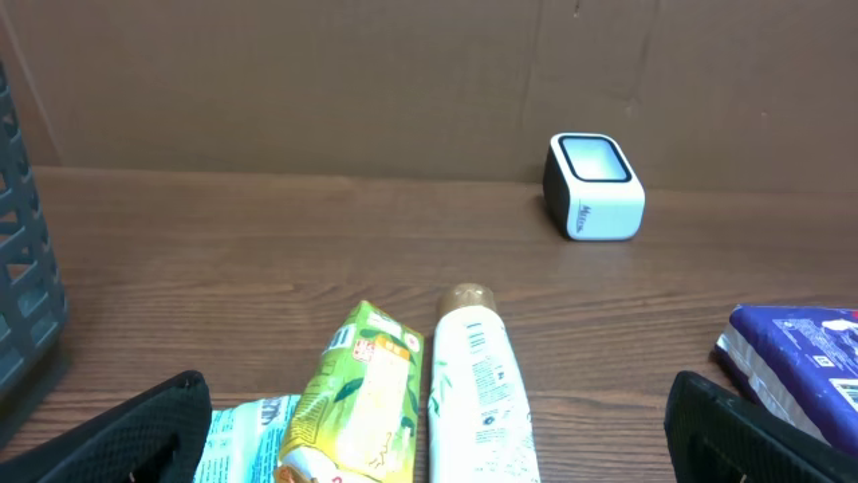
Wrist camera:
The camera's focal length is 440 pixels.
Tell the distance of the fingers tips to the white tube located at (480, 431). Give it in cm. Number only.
15.9
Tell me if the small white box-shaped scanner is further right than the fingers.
yes
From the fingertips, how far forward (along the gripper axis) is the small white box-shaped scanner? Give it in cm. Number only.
38.8
